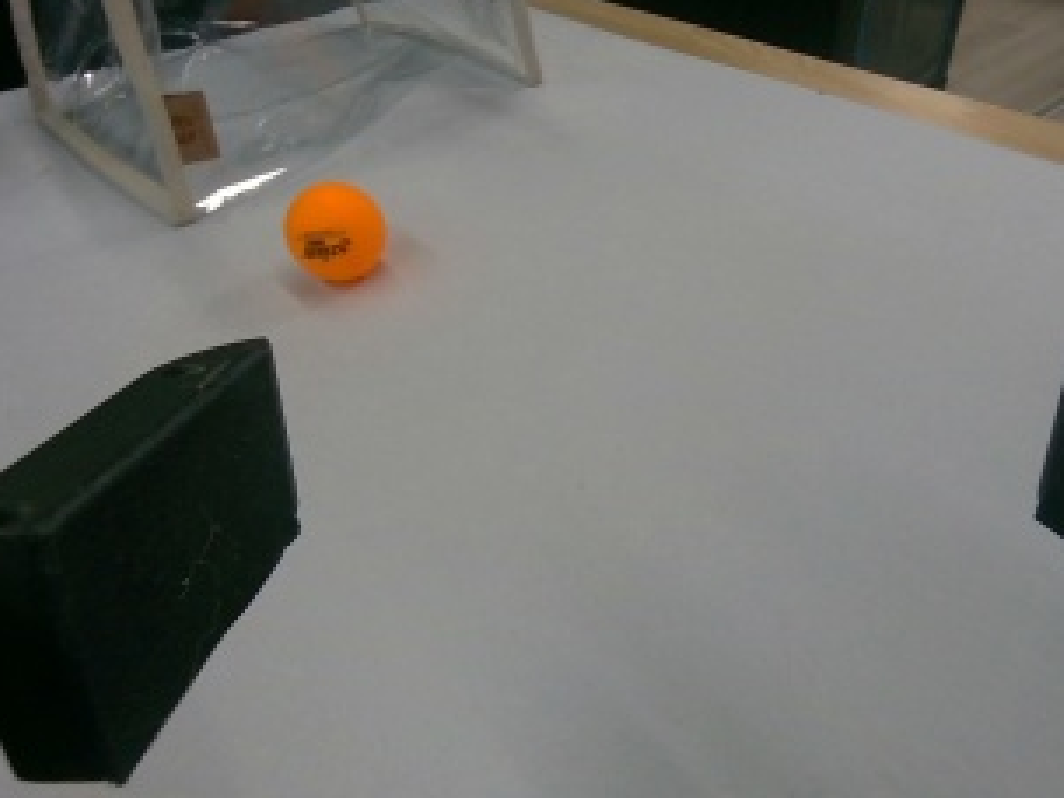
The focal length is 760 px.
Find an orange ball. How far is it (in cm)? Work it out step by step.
Pixel: (337, 222)
Opposite edges: (285, 232), (386, 232)
Apparent span = 386 - 285 = 101 px
True span ≈ 3.9 cm
Distance = focal length · true span / apparent span = 760 · 3.9 / 101 = 29.3 cm
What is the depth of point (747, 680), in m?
0.184
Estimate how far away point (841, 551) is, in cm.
21.1
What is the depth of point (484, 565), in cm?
21.3
